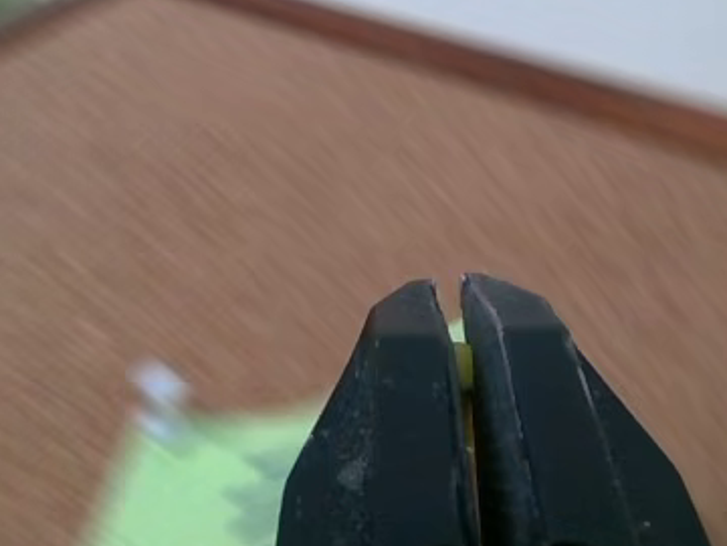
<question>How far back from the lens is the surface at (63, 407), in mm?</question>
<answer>157 mm</answer>
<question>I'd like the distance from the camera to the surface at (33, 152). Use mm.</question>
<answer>228 mm</answer>
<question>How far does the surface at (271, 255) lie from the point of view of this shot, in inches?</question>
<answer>7.1 in</answer>
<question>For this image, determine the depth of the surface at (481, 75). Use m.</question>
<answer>0.222 m</answer>
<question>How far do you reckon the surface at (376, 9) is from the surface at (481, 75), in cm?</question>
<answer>8.0 cm</answer>
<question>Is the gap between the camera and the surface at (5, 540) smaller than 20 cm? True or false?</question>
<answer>true</answer>
